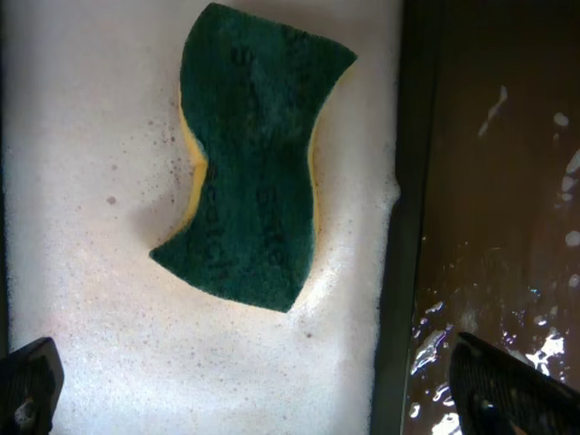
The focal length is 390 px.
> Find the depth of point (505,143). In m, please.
0.211 m
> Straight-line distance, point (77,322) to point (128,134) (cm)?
9.2 cm
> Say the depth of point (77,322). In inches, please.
7.0 in
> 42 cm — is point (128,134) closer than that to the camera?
yes
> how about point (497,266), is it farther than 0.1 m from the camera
yes
